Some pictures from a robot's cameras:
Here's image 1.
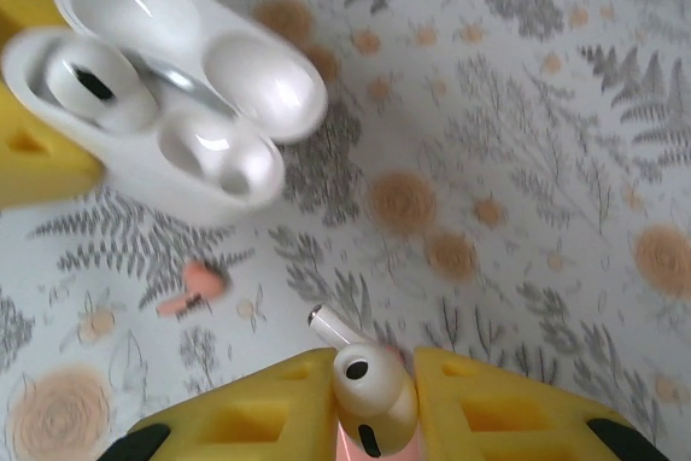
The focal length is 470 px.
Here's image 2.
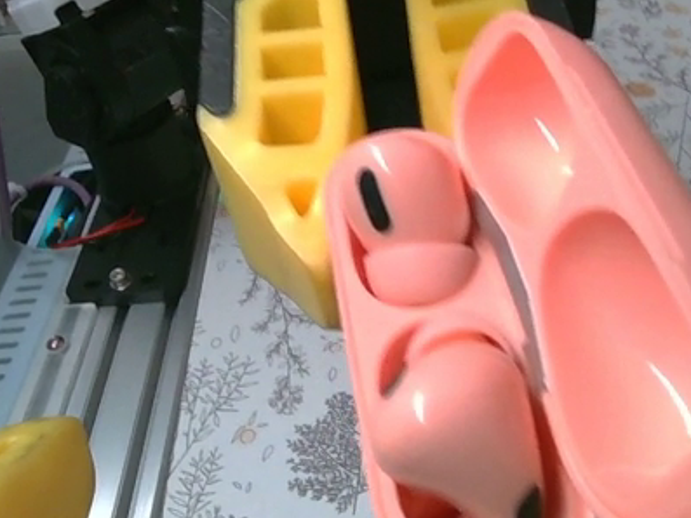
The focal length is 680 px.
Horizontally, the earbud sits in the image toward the right.
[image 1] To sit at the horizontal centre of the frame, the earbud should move right.
